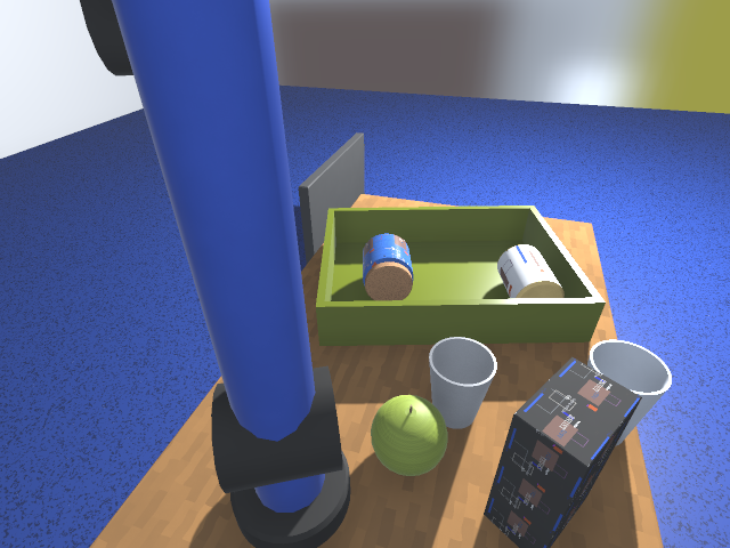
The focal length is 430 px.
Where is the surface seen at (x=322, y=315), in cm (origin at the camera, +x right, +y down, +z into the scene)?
(-6.0, 5.8, 60.1)

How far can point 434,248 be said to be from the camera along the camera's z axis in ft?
2.78

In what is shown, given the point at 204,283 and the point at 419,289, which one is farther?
the point at 419,289

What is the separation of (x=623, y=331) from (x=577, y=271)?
119.7 centimetres

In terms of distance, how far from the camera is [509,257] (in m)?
0.70

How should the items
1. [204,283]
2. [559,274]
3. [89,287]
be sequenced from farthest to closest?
1. [89,287]
2. [559,274]
3. [204,283]

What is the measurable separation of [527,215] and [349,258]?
0.36 m

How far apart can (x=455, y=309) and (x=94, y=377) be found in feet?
4.61

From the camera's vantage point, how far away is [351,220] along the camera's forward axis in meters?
0.84

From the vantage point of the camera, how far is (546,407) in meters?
0.35

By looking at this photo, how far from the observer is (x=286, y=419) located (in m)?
0.33

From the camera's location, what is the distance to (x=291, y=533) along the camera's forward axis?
15.40 inches

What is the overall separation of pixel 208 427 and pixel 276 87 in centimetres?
43.9

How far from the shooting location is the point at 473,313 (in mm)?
601

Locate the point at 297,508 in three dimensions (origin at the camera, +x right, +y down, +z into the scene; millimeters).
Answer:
(-64, 221, 406)

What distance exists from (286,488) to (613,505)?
1.097 feet

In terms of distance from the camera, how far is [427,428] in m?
0.44

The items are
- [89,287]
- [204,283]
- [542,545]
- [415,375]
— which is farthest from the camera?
[89,287]

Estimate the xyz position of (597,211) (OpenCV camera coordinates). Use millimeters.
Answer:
(1313, -352, 2431)

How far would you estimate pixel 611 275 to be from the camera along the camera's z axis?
1927 mm

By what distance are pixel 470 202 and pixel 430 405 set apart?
2225 mm

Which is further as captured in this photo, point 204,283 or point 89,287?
point 89,287

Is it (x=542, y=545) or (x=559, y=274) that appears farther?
(x=559, y=274)
